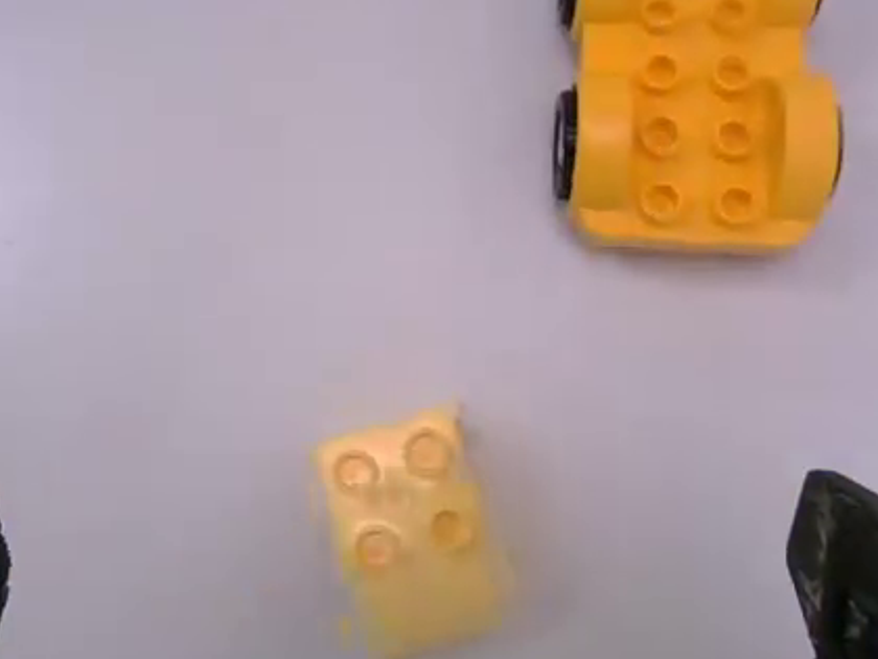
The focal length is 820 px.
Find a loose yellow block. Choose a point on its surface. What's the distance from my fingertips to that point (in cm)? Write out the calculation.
Where the fingertips would meet: at (393, 525), depth ≈ 9.5 cm
Loose yellow block: at (414, 530), depth ≈ 16.9 cm
Ahead = object depth - fingertip depth = 16.9 - 9.5 = 7.4 cm
Right of the fingertips ≈ 0.5 cm
Down from the fingertips ≈ 2.8 cm
Total distance = √(ahead² + right² + down²) = √(7.4² + 0.5² + 2.8²) = 7.9 cm
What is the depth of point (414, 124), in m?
0.218
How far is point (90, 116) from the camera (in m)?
0.227
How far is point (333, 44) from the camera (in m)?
0.228
